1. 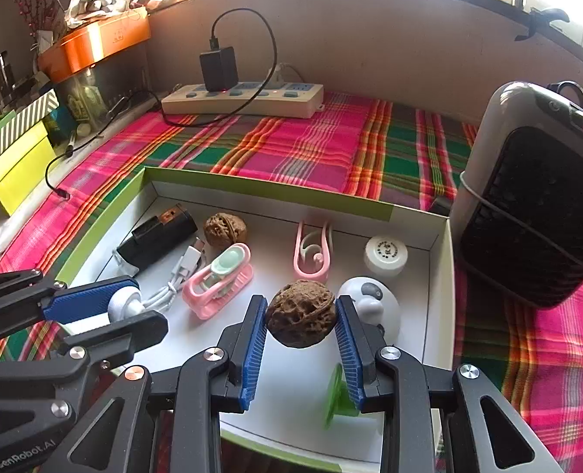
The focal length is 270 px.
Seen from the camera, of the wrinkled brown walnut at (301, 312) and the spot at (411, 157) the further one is the spot at (411, 157).
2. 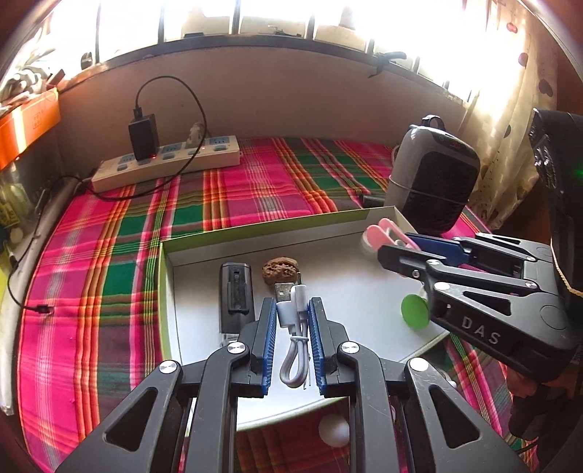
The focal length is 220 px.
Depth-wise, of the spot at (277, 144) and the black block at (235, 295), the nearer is the black block at (235, 295).
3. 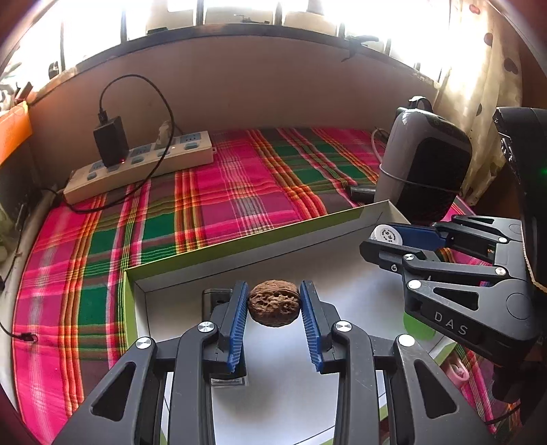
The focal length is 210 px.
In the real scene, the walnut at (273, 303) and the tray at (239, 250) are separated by 5.9 cm, point to point.
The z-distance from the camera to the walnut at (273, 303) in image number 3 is 10.4 cm.
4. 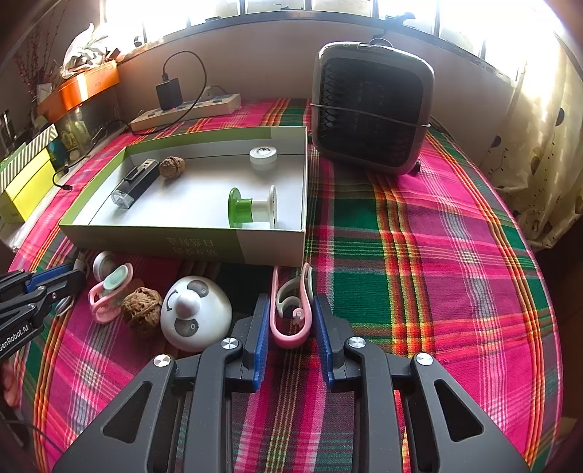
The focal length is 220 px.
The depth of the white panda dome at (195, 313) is 10.4 cm.
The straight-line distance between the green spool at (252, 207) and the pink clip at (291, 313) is 7.3 cm.
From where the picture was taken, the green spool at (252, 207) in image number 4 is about 14.7 cm away.
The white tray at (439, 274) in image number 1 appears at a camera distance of 14.0 cm.
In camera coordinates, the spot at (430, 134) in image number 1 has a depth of 29.1 cm.
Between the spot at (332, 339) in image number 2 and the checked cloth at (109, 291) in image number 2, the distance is 20.4 cm.
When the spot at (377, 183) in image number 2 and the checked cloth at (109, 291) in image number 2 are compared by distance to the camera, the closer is the checked cloth at (109, 291) in image number 2.
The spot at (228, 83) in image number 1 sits 34.3 cm from the camera.
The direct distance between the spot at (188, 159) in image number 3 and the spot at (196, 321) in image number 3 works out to 21.7 cm.
